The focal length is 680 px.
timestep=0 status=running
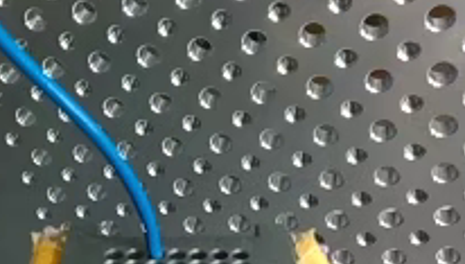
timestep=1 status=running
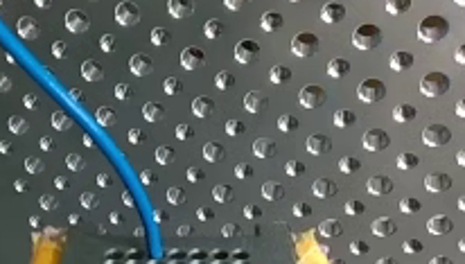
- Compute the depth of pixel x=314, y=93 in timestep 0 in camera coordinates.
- about 253 mm
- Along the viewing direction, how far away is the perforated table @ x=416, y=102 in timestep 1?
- about 244 mm
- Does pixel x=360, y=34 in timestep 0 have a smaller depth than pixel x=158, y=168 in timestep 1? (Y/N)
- Y
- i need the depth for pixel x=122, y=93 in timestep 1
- about 262 mm
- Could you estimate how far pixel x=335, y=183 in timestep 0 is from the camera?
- about 272 mm
